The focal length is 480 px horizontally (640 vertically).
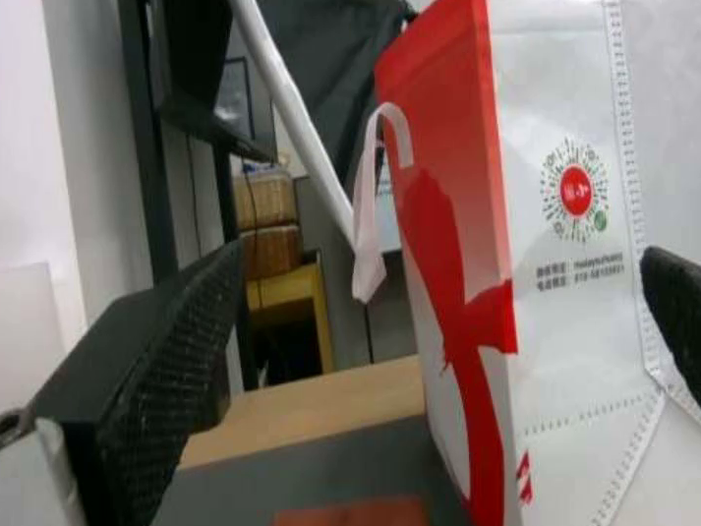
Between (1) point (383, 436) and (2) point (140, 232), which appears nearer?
(1) point (383, 436)

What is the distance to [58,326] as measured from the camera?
857mm

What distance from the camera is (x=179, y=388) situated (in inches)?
3.75

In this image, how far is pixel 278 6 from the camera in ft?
3.338

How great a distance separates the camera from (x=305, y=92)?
3.354 feet

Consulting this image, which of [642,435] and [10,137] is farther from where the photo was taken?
[10,137]

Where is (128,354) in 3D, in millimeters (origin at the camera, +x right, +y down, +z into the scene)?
(-38, 12, 86)

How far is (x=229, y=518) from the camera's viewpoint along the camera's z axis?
48.0 centimetres

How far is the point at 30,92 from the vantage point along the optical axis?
889 mm

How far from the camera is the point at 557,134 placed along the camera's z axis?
250 mm

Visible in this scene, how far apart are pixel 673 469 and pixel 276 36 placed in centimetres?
93.4

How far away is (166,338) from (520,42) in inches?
8.78

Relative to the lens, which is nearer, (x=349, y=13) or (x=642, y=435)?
(x=642, y=435)

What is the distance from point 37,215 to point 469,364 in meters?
0.878

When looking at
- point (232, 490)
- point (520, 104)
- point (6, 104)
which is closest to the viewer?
point (520, 104)

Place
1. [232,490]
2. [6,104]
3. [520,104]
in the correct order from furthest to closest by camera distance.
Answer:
[6,104], [232,490], [520,104]

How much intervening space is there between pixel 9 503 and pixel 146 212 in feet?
3.295

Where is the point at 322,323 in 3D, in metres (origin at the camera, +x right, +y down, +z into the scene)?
(-0.152, 0.260, 2.806)

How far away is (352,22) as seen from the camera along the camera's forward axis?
1.100 m

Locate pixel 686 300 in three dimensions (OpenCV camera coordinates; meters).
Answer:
(0.076, 0.006, 0.101)

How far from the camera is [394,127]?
0.353 metres

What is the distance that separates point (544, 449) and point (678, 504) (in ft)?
0.287

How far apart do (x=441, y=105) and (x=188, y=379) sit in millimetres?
226
